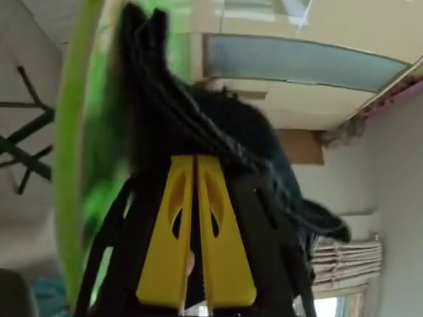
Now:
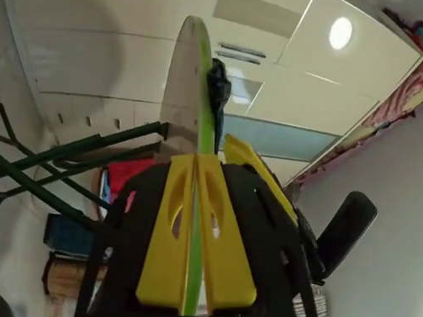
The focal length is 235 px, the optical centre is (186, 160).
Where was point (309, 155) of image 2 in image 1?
[376, 85]
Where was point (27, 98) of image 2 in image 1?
[52, 52]
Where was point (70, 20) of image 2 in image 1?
out of view
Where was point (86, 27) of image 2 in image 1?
out of view
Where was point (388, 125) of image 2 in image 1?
out of view
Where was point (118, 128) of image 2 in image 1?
hidden
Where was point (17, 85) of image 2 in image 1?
[36, 42]
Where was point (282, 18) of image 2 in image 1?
out of view
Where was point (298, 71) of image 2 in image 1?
out of view
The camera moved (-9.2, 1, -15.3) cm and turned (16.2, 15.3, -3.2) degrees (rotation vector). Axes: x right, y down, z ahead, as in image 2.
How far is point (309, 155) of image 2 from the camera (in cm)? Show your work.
Match in image 1: (376, 85)
Lens distortion: too large to triangulate
Depth ≈ 202.8 cm
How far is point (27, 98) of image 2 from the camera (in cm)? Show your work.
Match in image 1: (52, 52)
Lens distortion: too large to triangulate
Depth ≈ 119.9 cm
